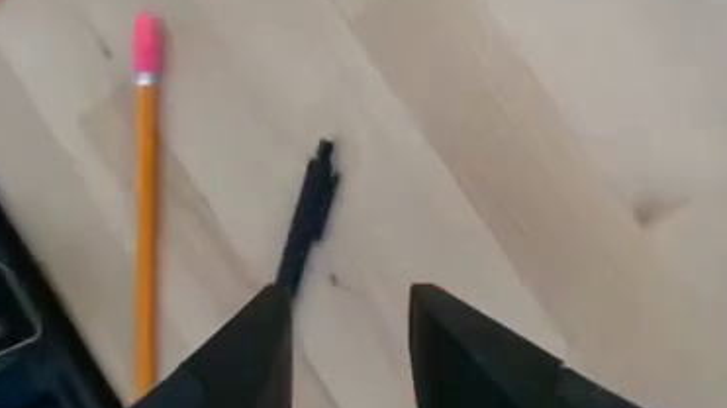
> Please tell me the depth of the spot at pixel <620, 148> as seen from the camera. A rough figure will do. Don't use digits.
twenty-four centimetres
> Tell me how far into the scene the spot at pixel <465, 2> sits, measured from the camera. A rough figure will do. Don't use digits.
twenty-five centimetres
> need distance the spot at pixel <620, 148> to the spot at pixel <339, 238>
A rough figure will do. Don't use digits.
eleven centimetres
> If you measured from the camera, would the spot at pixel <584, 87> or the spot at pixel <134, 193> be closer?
the spot at pixel <584, 87>
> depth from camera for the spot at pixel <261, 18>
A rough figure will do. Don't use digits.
twenty-six centimetres
